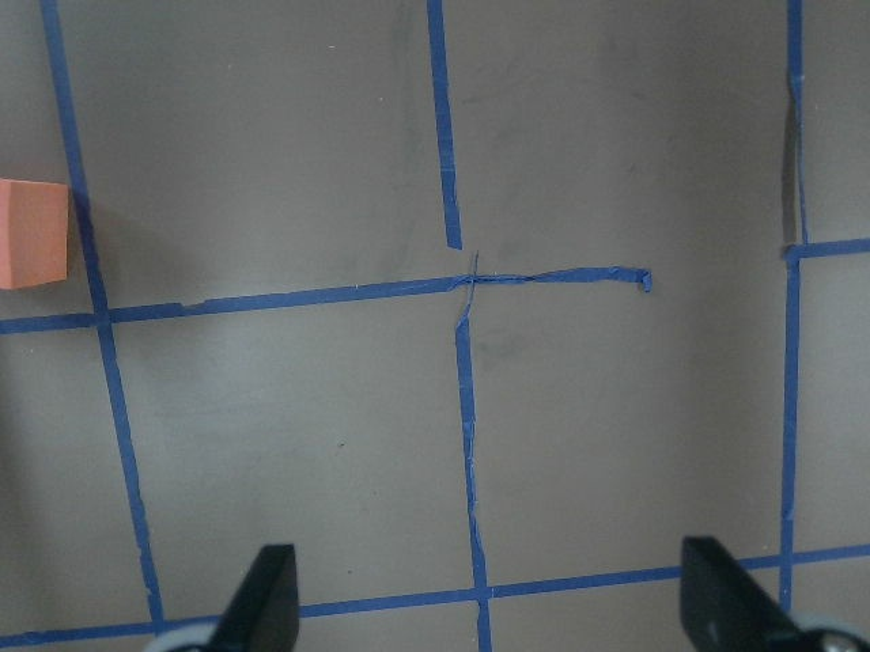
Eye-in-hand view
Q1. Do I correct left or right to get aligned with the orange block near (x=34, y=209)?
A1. left

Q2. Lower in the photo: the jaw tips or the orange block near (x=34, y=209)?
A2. the jaw tips

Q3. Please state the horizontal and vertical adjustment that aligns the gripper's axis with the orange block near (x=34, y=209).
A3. left 0.256 meters, up 0.106 meters

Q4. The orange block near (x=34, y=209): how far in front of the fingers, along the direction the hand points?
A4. 0.227 meters

